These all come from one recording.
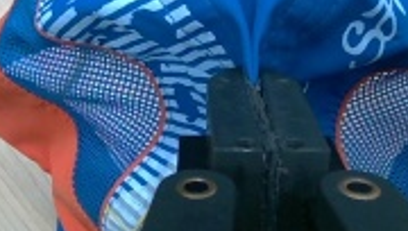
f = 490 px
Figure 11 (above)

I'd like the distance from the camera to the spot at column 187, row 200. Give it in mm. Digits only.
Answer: 69
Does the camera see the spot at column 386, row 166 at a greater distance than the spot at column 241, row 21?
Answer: yes
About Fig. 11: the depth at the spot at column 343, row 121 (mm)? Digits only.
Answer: 139
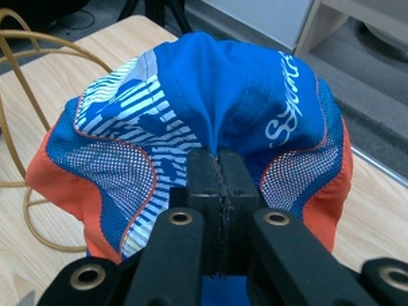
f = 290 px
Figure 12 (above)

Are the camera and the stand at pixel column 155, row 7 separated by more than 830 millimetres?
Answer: yes
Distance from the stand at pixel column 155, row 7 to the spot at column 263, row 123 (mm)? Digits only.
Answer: 1595
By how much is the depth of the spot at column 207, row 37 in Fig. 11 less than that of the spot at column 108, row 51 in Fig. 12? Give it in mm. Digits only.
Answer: 458
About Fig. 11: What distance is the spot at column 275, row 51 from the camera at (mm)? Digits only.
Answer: 130
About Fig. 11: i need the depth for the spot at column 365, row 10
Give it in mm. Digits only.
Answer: 120
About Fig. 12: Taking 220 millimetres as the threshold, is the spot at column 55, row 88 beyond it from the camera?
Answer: yes
